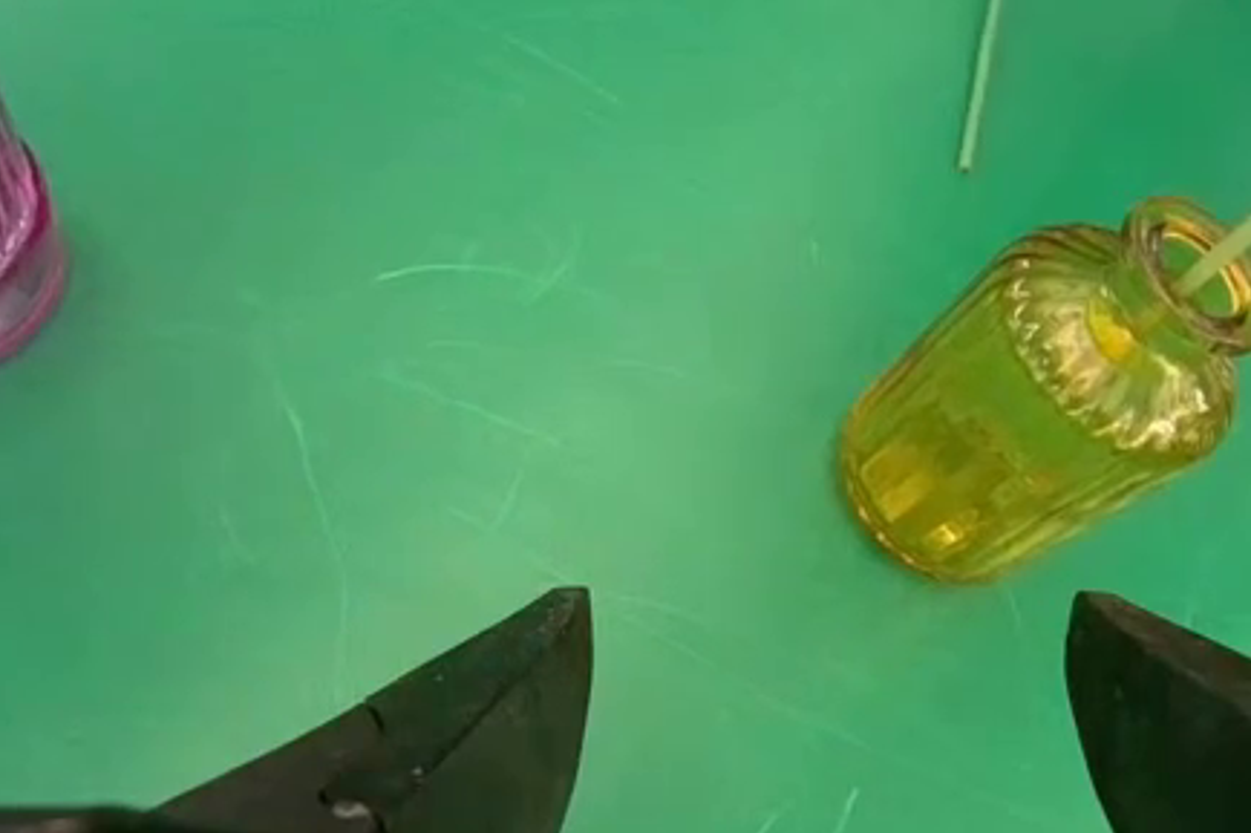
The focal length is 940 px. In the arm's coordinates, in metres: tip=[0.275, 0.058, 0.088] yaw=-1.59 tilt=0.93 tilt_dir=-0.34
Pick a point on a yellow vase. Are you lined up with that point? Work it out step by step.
Yellow vase: pixel (1039, 402)
Where the gripper would land if lowered straight down: (583, 787)
Gap right in the image ≈ 0.069 m
Gap up in the image ≈ 0.066 m
Image right, in the arm's axes = (cos(yaw), sin(yaw)) = (cos(-1.59), sin(-1.59)) = (-0.019, -1.000)
Image up, in the arm's axes = (-sin(yaw), cos(yaw)) = (1.000, -0.019)
Move = gap right · image right + gap up · image up = 0.069 · (-0.019, -1.000) + 0.066 · (1.000, -0.019) = (0.065, -0.070) m
Goal = tip + move = (0.275, 0.058) + (0.065, -0.070) = (0.340, -0.012) m
Length of the move = √(0.065² + (-0.070)²) = 0.096 m
Lined up (within 0.02 m)? 0.096 ≥ 0.02, so no
